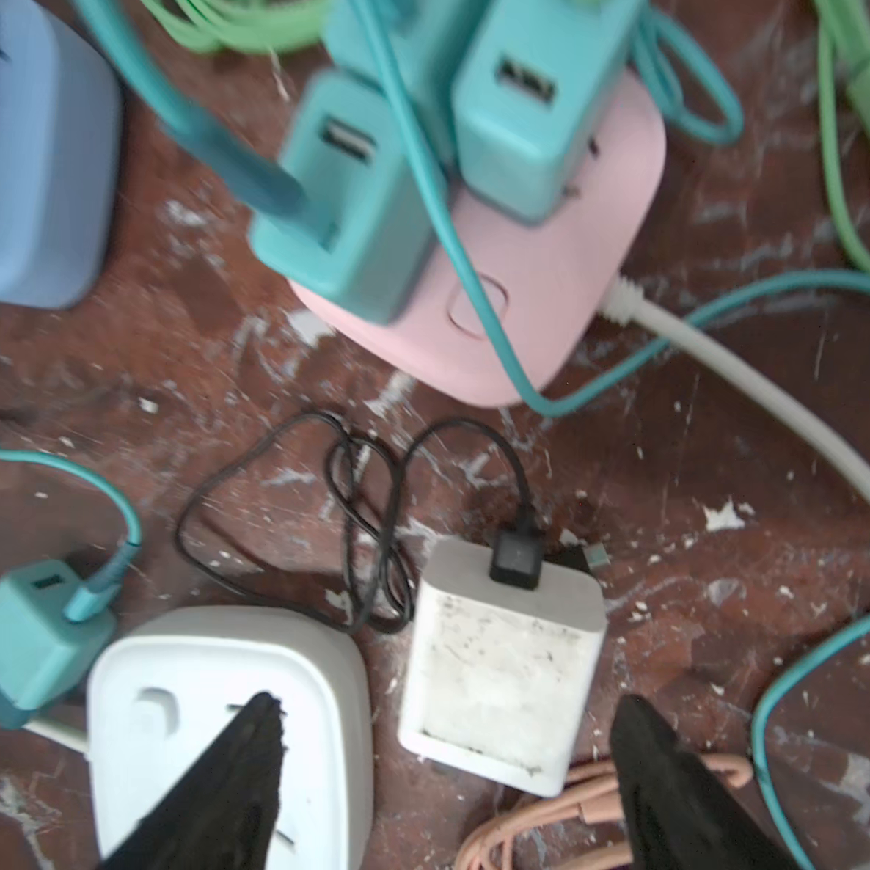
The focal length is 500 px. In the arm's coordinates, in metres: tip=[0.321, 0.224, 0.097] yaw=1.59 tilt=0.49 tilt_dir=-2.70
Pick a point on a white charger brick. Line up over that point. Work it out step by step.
White charger brick: pixel (506, 661)
Spot straight below the gripper: (472, 613)
Error right in the picture ≈ 0.010 m
Error up in the picture ≈ -0.013 m
Picture right, in the arm's axes = (cos(yaw), sin(yaw)) = (cos(1.59), sin(1.59)) = (-0.019, 1.000)
Picture up, in the arm's axes = (-sin(yaw), cos(yaw)) = (-1.000, -0.019)
Move = error right * picture right + error up * picture up = 0.010 * (-0.019, 1.000) + (-0.013) * (-1.000, -0.019) = (0.013, 0.010) m
Target = tip + move = (0.321, 0.224) + (0.013, 0.010) = (0.334, 0.234) m
Length of the move = sqrt(0.013^2 + 0.010^2) = 0.016 m
Lined up before the move (within 0.02 m)? 0.016 < 0.02, so yes
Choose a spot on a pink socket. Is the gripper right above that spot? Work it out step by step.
Pink socket: pixel (515, 294)
Spot straight below the gripper: (472, 613)
Error right in the picture ≈ 0.012 m
Error up in the picture ≈ 0.086 m
Picture right, in the arm's axes = (cos(yaw), sin(yaw)) = (cos(1.59), sin(1.59)) = (-0.019, 1.000)
Picture up, in the arm's axes = (-sin(yaw), cos(yaw)) = (-1.000, -0.019)
Move = error right * picture right + error up * picture up = 0.012 * (-0.019, 1.000) + 0.086 * (-1.000, -0.019) = (-0.086, 0.010) m
Target = tip + move = (0.321, 0.224) + (-0.086, 0.010) = (0.235, 0.234) m
Length of the move = sqrt((-0.086)^2 + 0.010^2) = 0.087 m
Lined up (within 0.02 m)? 0.087 >= 0.02, so no
